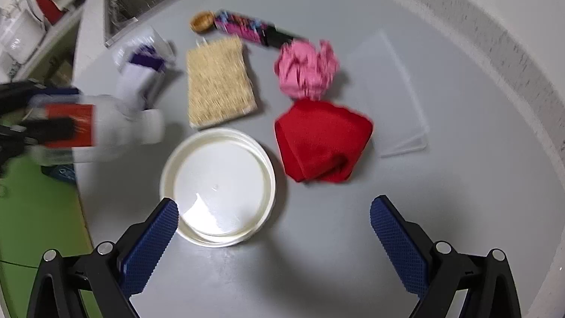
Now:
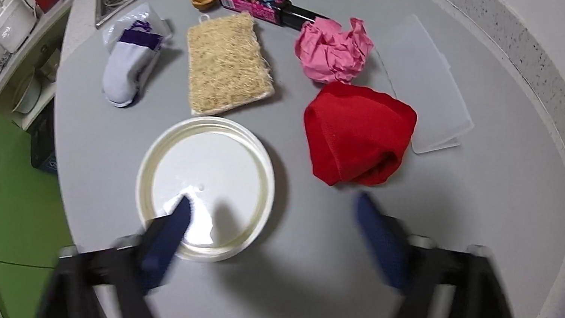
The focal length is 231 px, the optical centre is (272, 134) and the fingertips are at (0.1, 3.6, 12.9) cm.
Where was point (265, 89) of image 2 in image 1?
[248, 104]
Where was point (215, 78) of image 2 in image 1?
[208, 96]
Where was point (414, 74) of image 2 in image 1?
[378, 86]
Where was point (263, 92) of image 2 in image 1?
[247, 107]
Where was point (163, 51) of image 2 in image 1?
[167, 72]
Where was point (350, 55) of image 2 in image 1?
[318, 73]
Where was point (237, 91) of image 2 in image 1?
[226, 107]
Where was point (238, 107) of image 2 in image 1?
[227, 120]
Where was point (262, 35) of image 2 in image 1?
[249, 56]
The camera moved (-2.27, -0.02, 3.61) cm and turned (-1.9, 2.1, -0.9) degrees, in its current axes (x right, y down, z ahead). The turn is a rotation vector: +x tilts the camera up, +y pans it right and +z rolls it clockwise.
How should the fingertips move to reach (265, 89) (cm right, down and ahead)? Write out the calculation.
In image 1: (248, 104)
Lens distortion: small
Without the rotation = (248, 104) rotated by (1.9, -2.1, 0.9) degrees = (240, 96)
Shift in x = 240 - 265 = -25 px
Pixels from centre = 240 - 272 = -32 px
Depth = (focal length * move right - pixels from centre * move ahead) / shift = (231 * (-2.27) - (-32) * 3.61) / (-25) = (-524.37 - (-115.52)) / (-25) = -408.85 / (-25) = 16.4 cm
Right of the camera = (x - centre x) * depth / focal length = (265 - 272) * 16.4 / 231 = -0.5 cm
Down from the camera = (y - centre y) * depth / focal length = (89 - 134) * 16.4 / 231 = -3.2 cm
From the fingertips = (right, down, depth) - fingertips = (-0.5, -3.2, 16.4) - (0.1, 3.6, 12.9) = (-0.6, -6.8, 3.5) cm
Between the fingers? no
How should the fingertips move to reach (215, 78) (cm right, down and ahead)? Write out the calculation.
In image 1: (208, 96)
Lens distortion: small
Without the rotation = (208, 96) rotated by (1.9, -2.1, 0.9) degrees = (199, 87)
Shift in x = 199 - 215 = -16 px
Pixels from centre = 199 - 272 = -73 px
Depth = (focal length * move right - pixels from centre * move ahead) / shift = (231 * (-2.27) - (-73) * 3.61) / (-16) = (-524.37 - (-263.53)) / (-16) = -260.84 / (-16) = 16.3 cm
Right of the camera ≈ -4.2 cm
Down from the camera ≈ -4.1 cm
From the fingertips = (right, down, depth) - fingertips = (-4.2, -4.1, 16.3) - (0.1, 3.6, 12.9) = (-4.3, -7.7, 3.4) cm
Between the fingers? no
